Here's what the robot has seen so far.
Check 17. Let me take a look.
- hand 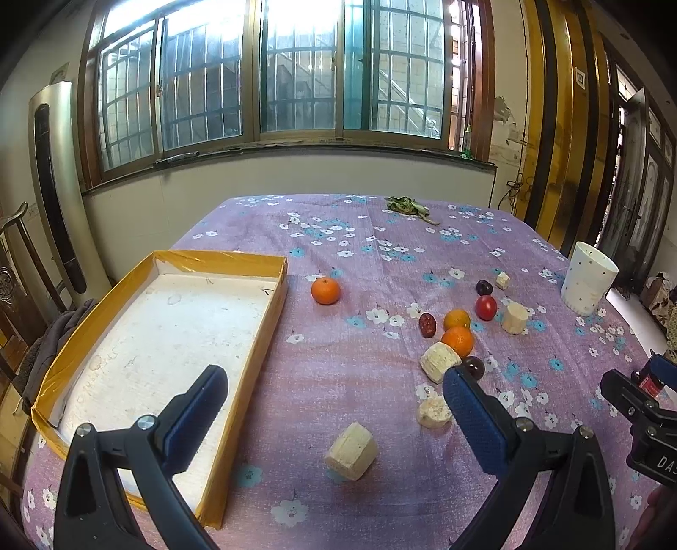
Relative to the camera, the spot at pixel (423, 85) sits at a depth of 110.1 centimeters.
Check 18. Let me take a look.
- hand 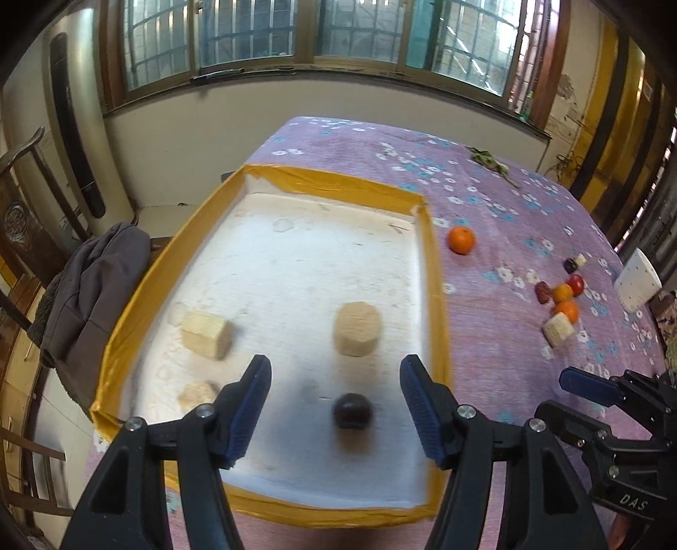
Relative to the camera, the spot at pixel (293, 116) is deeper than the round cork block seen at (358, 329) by 90.3 centimeters.
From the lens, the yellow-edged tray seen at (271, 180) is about 29.7 centimeters away.
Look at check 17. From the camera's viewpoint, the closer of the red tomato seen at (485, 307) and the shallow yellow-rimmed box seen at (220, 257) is the red tomato.
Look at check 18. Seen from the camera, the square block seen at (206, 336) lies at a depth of 16.0 centimeters.
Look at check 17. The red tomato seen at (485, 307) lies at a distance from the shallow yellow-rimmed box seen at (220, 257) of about 36.3 centimeters.
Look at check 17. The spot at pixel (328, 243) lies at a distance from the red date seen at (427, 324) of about 25.2 centimeters.
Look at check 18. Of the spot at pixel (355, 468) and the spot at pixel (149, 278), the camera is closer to the spot at pixel (355, 468).
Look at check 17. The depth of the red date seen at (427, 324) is 27.4 centimeters.
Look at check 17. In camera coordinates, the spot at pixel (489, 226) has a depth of 57.7 centimeters.
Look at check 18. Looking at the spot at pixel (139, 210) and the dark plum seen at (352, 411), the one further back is the spot at pixel (139, 210).
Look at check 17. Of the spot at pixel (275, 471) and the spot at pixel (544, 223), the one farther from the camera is the spot at pixel (544, 223).
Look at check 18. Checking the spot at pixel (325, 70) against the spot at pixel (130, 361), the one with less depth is the spot at pixel (130, 361).
